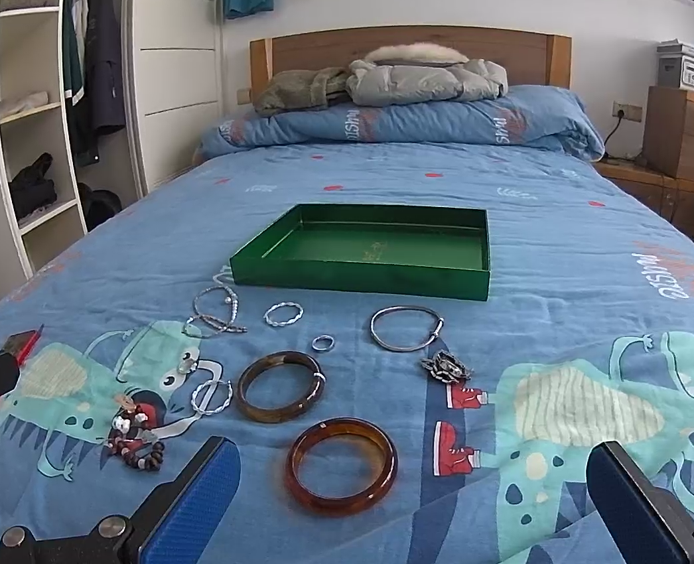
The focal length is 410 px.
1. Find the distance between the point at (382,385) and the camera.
12.4in from the camera.
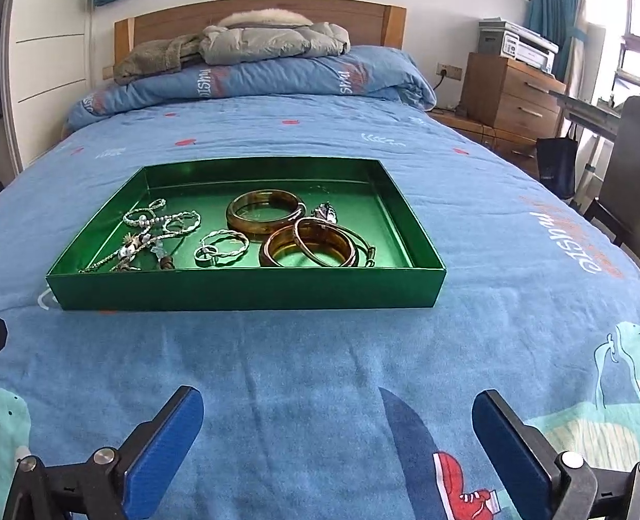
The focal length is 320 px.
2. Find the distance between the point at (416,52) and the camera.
58.8in from the camera.
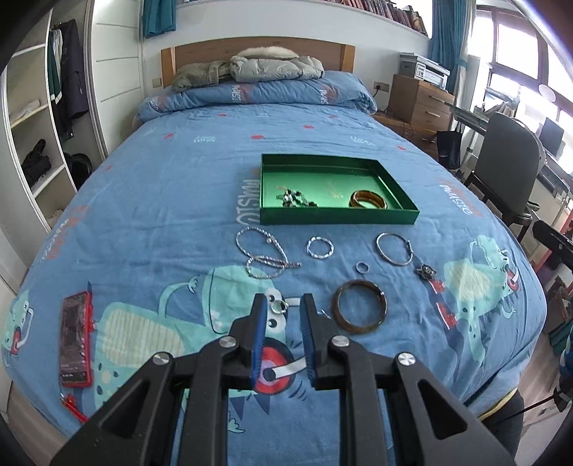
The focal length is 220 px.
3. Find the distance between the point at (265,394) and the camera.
7.7in from the camera.
